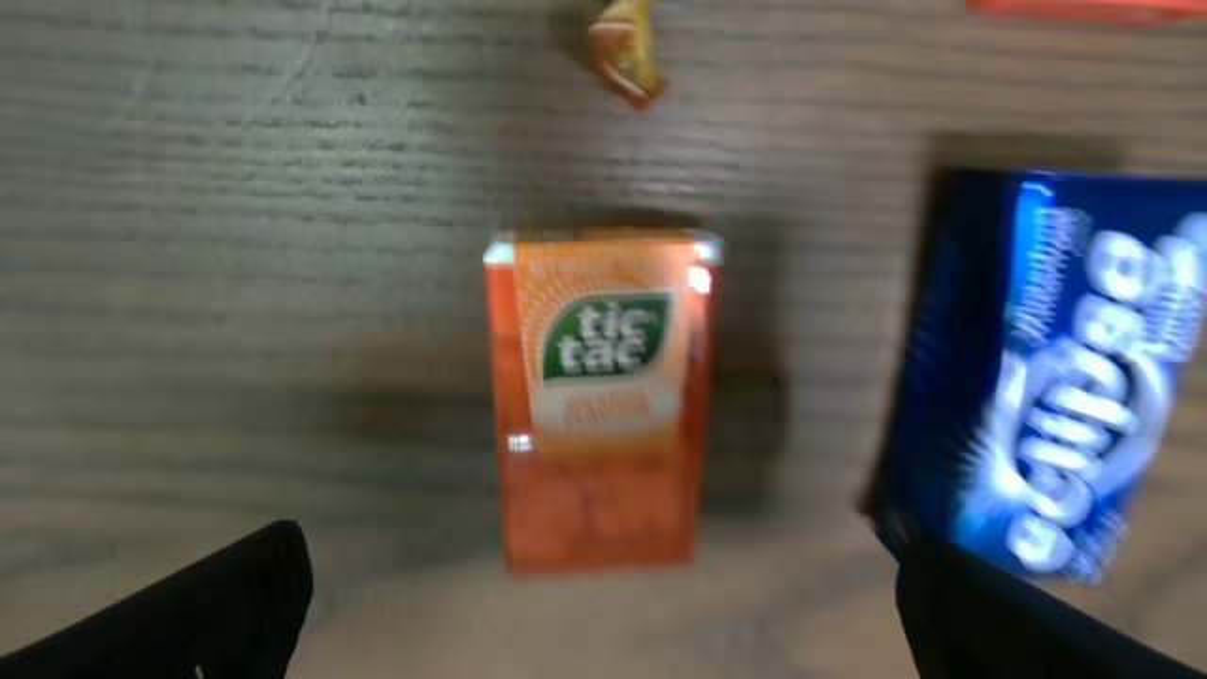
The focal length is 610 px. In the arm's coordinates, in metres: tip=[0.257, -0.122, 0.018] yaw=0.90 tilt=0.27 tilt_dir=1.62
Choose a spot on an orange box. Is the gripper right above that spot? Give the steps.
Orange box: pixel (600, 398)
Going straight down, the gripper lands at: (580, 515)
Offset right in the image ~ 0.003 m
Offset up in the image ~ 0.023 m
Image right, in the arm's axes = (cos(yaw), sin(yaw)) = (cos(0.90), sin(0.90)) = (0.622, 0.783)
Image up, in the arm's axes = (-sin(yaw), cos(yaw)) = (-0.783, 0.622)
Move = offset right * image right + offset up * image up = 0.003 * (0.622, 0.783) + 0.023 * (-0.783, 0.622) = (-0.016, 0.017) m
Target = tip + move = (0.257, -0.122) + (-0.016, 0.017) = (0.241, -0.105) m
Distance to move = sqrt((-0.016)**2 + 0.017**2) = 0.023 m
Lined up (within 0.02 m)? 0.023 >= 0.02, so no
